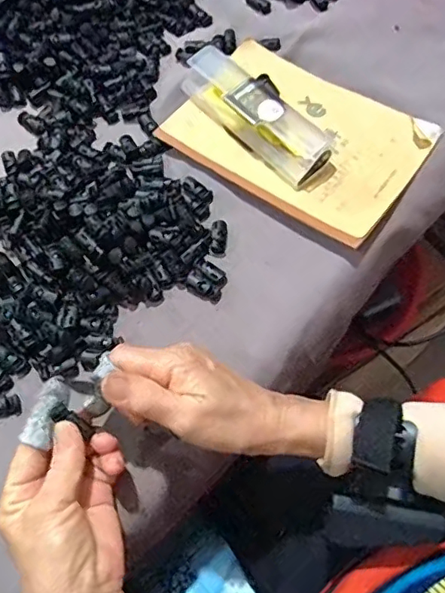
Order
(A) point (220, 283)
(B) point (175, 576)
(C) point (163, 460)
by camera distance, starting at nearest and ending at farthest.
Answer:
(C) point (163, 460), (A) point (220, 283), (B) point (175, 576)

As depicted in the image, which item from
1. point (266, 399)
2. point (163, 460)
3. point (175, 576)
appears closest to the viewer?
point (266, 399)

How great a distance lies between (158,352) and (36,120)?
0.960 ft

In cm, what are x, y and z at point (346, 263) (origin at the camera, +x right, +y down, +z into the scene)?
(9.9, -2.7, 44.2)

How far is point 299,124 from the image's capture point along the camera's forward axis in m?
0.45

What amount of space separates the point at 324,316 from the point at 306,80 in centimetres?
23.0

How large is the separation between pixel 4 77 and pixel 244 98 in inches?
9.39

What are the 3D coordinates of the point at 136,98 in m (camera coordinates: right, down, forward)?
(-0.082, -0.189, 0.514)

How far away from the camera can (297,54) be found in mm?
527

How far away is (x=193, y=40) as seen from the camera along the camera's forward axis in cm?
55.0

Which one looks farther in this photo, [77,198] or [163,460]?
[77,198]

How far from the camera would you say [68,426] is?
336mm

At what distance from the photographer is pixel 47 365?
403 mm

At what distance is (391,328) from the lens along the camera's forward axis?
0.62 meters

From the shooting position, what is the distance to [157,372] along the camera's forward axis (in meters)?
0.34

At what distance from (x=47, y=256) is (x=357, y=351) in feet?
1.17

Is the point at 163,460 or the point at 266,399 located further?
the point at 163,460

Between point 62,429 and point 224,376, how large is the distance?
10.5cm

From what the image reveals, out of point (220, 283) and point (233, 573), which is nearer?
point (220, 283)

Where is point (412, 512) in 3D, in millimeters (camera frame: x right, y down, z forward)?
(115, 131, 339)

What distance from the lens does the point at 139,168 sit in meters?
0.47

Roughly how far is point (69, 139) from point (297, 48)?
0.23 m

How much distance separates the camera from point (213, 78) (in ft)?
1.55
